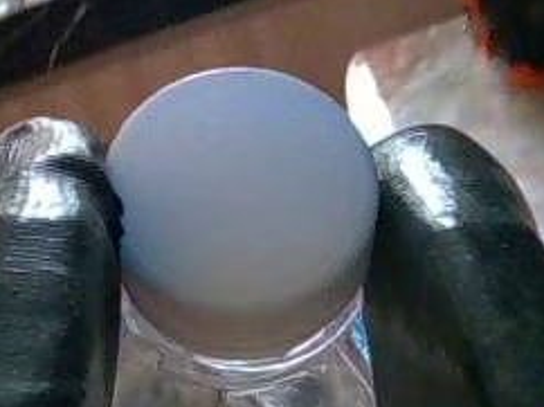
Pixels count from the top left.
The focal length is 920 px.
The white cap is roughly 0.025 meters across.
